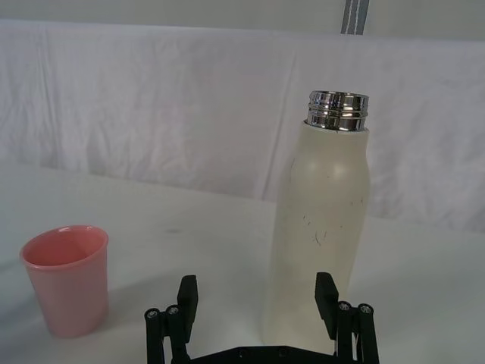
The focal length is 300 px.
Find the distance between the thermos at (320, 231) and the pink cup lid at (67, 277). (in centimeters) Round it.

Straight line: 20 cm.

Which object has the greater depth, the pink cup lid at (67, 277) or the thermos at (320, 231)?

That would be the pink cup lid.

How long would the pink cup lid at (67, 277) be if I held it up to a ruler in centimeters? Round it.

10 cm or so.

